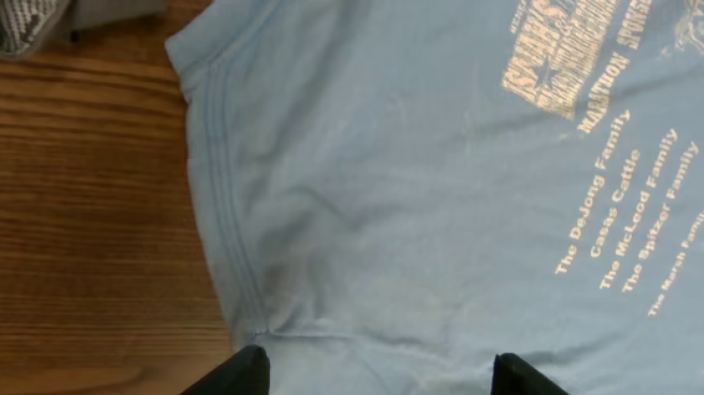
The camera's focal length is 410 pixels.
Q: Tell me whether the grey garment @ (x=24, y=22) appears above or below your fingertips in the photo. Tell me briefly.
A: In the photo, the grey garment @ (x=24, y=22) is above the fingertips.
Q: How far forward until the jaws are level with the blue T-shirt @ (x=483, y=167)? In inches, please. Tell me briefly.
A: 6.2 in in the pointing direction.
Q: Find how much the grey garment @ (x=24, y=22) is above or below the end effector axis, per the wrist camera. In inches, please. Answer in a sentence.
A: Shift 2.9 in up to line up.
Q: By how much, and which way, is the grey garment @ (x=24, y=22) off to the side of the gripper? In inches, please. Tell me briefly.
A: 4.4 in left, roughly.
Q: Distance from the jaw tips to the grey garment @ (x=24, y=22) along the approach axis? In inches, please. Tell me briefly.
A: Around 2.7 in to go.
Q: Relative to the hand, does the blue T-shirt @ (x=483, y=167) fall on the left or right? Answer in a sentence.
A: The answer is right.
